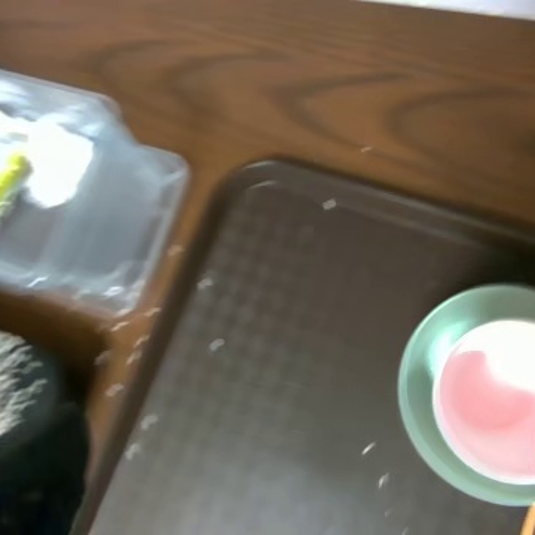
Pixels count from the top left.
Lining up with the brown tray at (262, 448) — what's the left/right and up/down move for the gripper, in cm? Digits only. Positive means right and up. (-3.4, -18.6)
